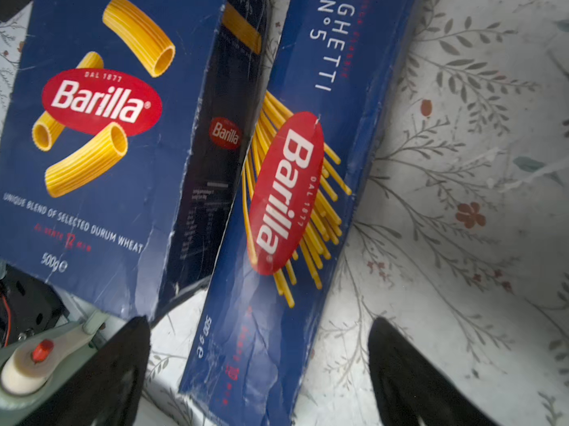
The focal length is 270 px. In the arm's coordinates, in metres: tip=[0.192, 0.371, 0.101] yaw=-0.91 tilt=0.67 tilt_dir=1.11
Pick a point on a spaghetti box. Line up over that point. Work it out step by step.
Spaghetti box: at (304, 152)
Spot straight below the gripper: (287, 292)
Gap right in the image: about 0.011 m
Gap up in the image: about 0.068 m
Image right, in the arm's axes = (cos(yaw), sin(yaw)) = (cos(-0.91), sin(-0.91)) = (0.614, -0.790)
Image up, in the arm's axes = (-sin(yaw), cos(yaw)) = (0.790, 0.614)
Move = gap right * image right + gap up * image up = 0.011 * (0.614, -0.790) + 0.068 * (0.790, 0.614) = (0.060, 0.033) m
Goal = tip + move = (0.192, 0.371) + (0.060, 0.033) = (0.252, 0.404) m
Length of the move = sqrt(0.060^2 + 0.033^2) = 0.068 m
Lined up already (within 0.02 m)? 0.068 >= 0.02, so no
